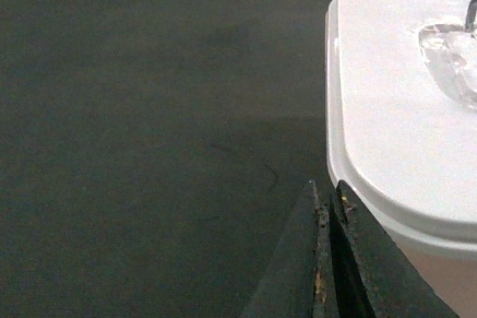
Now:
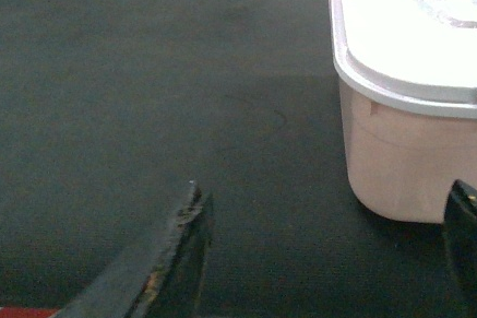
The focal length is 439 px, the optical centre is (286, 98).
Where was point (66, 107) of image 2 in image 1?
[30, 162]
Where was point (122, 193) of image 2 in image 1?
[84, 285]
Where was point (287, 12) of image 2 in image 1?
[283, 33]
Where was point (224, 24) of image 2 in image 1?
[214, 49]
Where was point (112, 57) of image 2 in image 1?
[89, 93]
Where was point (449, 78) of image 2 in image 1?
[473, 206]
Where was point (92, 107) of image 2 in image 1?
[60, 162]
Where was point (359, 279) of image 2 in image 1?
out of view
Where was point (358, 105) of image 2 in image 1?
hidden
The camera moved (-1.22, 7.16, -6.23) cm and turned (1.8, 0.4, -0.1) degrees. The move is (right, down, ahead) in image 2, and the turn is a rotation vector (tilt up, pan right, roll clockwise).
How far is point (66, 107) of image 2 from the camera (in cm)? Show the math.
Match in image 1: (30, 162)
Lens distortion: small
Corrected for the turn = (30, 162) rotated by (-1.8, -0.4, 0.1) degrees = (24, 176)
Shift in y = 176 - 107 = 69 px
Pixels from centre = 176 - 98 = 78 px
Depth = (focal length * move down - pixels from centre * move ahead) / shift = (439 * 7.16 - 78 * (-6.23)) / 69 = (3143.24 - (-485.94)) / 69 = 3629.18 / 69 = 52.6 cm
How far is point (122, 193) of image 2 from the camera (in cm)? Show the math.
Match in image 1: (84, 285)
Lens distortion: small
Corrected for the turn = (84, 285) rotated by (-1.8, -0.4, 0.1) degrees = (77, 302)
Shift in y = 302 - 193 = 109 px
Pixels from centre = 302 - 98 = 204 px
Depth = (focal length * move down - pixels from centre * move ahead) / shift = (439 * 7.16 - 204 * (-6.23)) / 109 = (3143.24 - (-1270.92)) / 109 = 4414.16 / 109 = 40.5 cm
